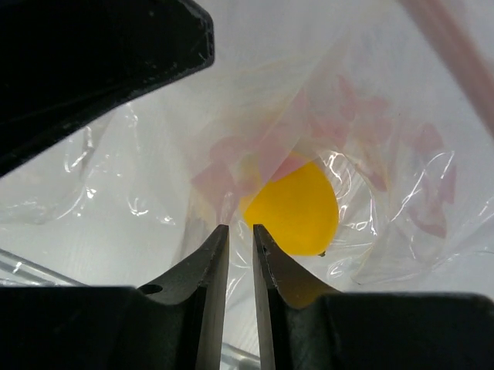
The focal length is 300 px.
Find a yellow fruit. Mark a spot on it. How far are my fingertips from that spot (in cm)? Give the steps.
Where the fingertips would meet: pixel (239, 228), depth ~ 14.9 cm
Yellow fruit: pixel (296, 206), depth ~ 23.5 cm
Forward = object depth - fingertip depth = 23.5 - 14.9 = 8.6 cm
Right of the fingertips ~ 4.2 cm
Down from the fingertips ~ -0.6 cm
Straight-line distance = sqrt(forward**2 + right**2 + down**2) = sqrt(8.6**2 + 4.2**2 + (-0.6)**2) = 9.6 cm
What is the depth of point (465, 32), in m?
0.202
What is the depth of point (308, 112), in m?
0.232
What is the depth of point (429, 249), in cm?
25.6
